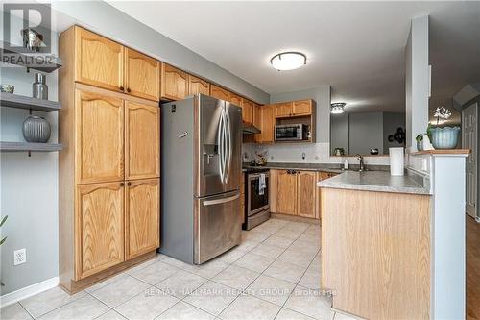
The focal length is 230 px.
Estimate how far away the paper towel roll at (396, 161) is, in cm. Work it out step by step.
Edges: (396, 147), (397, 176)
Real span: about 29.4 cm
Apparent span = sqrt((397 - 396)^2 + (176 - 147)^2) = 29 px
Distance from the camera = focal length * real span / apparent span = 230 * 29.4 / 29 = 233.2 cm
